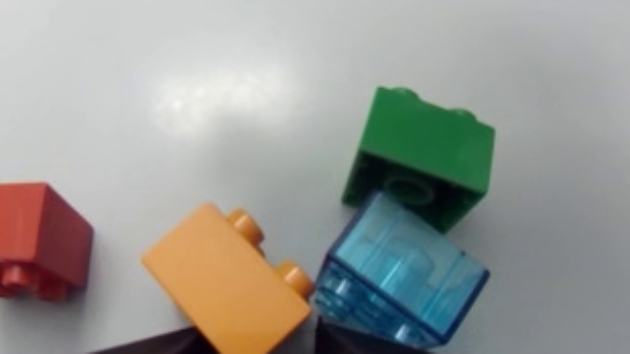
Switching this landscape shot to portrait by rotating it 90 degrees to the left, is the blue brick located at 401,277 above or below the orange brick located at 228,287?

above

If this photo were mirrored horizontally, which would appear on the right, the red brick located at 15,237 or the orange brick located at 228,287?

the red brick

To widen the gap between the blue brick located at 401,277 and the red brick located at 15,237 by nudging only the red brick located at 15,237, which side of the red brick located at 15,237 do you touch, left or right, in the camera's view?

right

